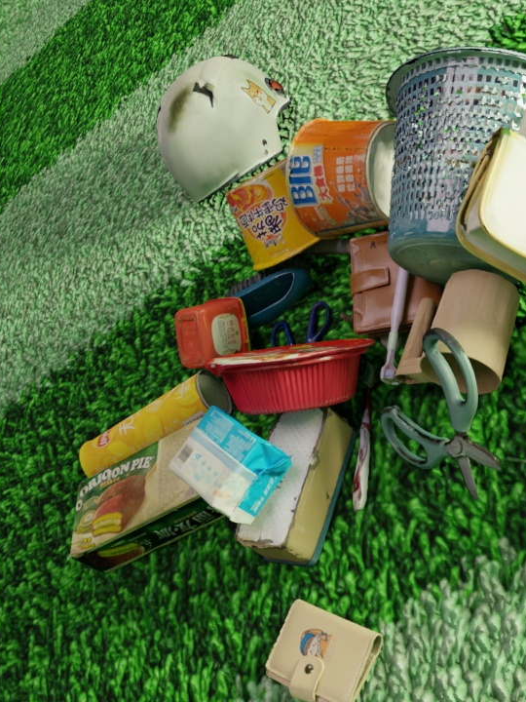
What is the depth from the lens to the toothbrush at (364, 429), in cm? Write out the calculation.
Opposite edges: (369, 366), (358, 511)
True size across the view ~ 16.1 cm
Apparent size = sqrt((369 - 358)**2 + (511 - 366)**2) = 145 px
Focal length ~ 890 px
Depth = focal length * true size / apparent size = 890 * 16.1 / 145 = 98.8 cm
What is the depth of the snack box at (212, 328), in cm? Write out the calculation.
Opposite edges: (176, 340), (247, 326)
True size across the view ~ 9.5 cm
Apparent size = sqrt((247 - 176)**2 + (340 - 326)**2) = 72 px
Depth = focal length * true size / apparent size = 890 * 9.5 / 72 = 117.4 cm
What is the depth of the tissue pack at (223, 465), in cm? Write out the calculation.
Opposite edges: (187, 438), (270, 494)
True size across the view ~ 10.9 cm
Apparent size = sqrt((270 - 187)**2 + (494 - 438)**2) = 100 px
Depth = focal length * true size / apparent size = 890 * 10.9 / 100 = 97.0 cm
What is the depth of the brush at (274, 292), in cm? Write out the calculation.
Opposite edges: (245, 309), (308, 269)
True size across the view ~ 10.1 cm
Apparent size = sqrt((308 - 245)**2 + (309 - 269)**2) = 75 px
Depth = focal length * true size / apparent size = 890 * 10.1 / 75 = 119.9 cm
